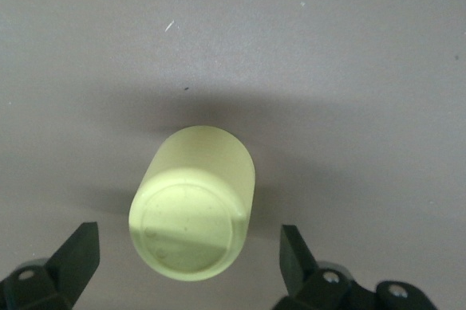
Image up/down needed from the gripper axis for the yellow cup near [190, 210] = up
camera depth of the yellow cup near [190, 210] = 5 inches
